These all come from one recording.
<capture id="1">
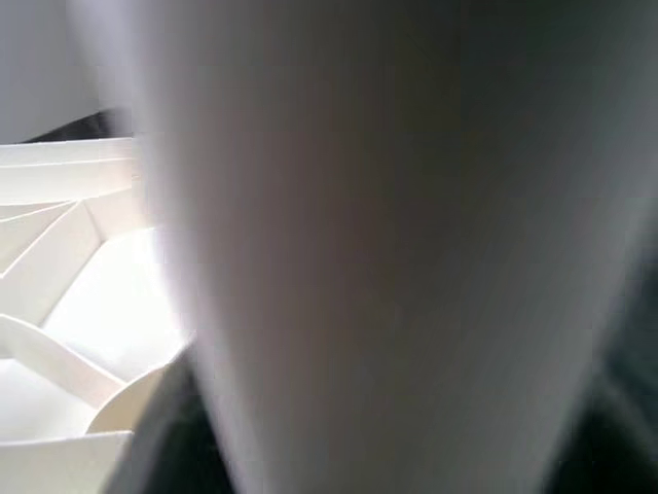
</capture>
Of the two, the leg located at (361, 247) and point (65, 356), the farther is point (65, 356).
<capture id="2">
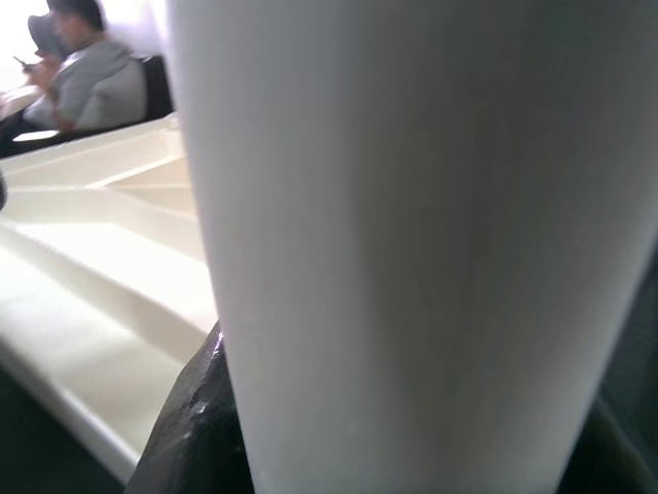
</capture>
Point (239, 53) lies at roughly 0.042 meters from the camera.
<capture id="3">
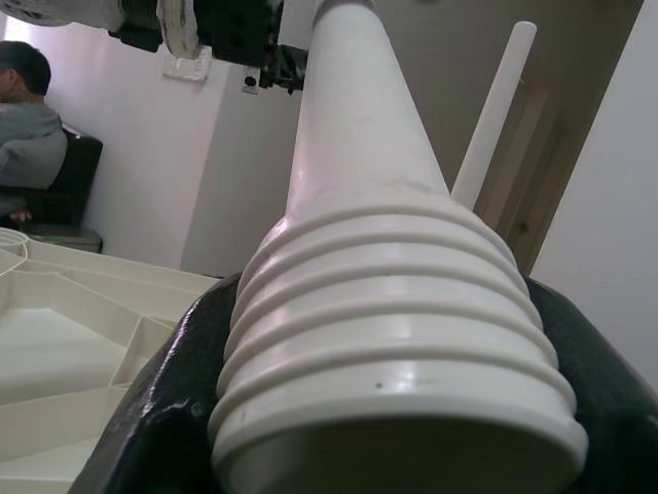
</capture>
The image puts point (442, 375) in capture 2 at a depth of 0.051 meters.
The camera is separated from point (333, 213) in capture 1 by 0.046 meters.
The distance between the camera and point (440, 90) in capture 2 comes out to 0.038 meters.
